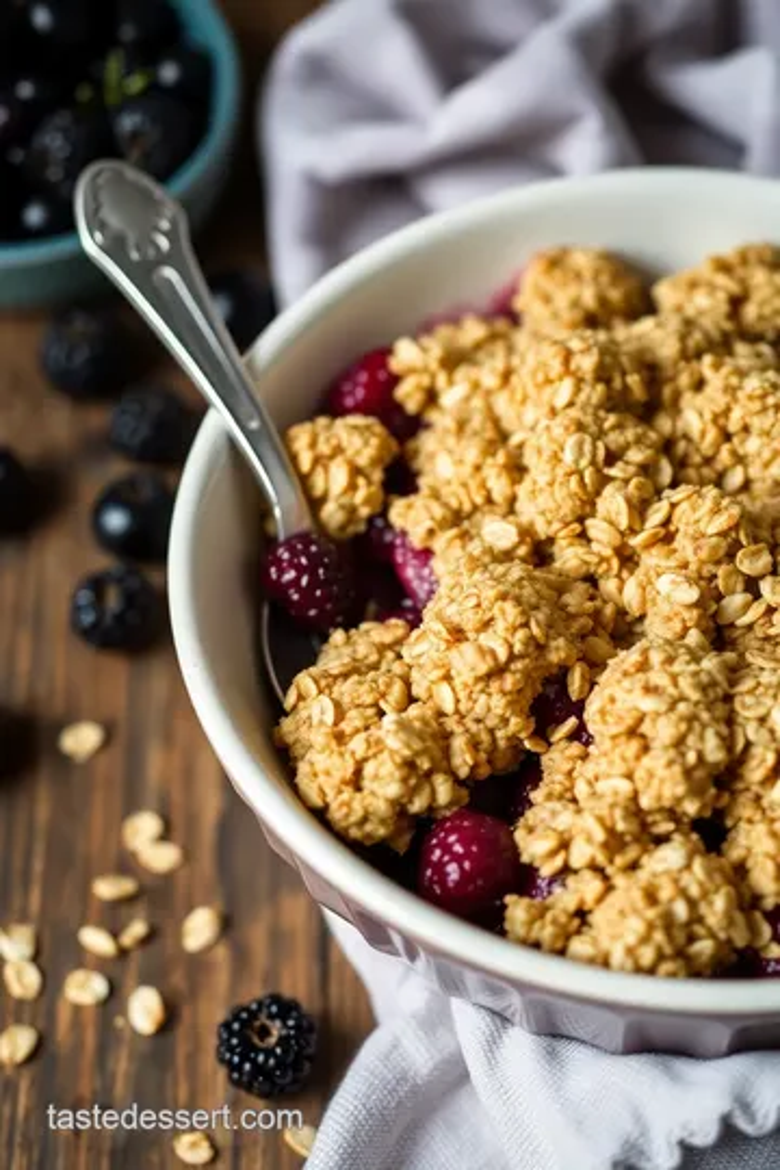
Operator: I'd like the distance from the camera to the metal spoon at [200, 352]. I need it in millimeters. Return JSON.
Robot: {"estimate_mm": 511}
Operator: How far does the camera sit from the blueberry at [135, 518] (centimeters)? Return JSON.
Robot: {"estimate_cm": 58.5}
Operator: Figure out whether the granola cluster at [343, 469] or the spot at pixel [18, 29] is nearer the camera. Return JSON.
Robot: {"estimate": "granola cluster at [343, 469]"}
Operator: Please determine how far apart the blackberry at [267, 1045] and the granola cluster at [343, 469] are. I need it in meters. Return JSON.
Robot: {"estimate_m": 0.123}
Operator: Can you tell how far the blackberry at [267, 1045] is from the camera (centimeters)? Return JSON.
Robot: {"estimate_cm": 51.5}
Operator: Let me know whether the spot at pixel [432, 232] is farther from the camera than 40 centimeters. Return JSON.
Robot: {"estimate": true}
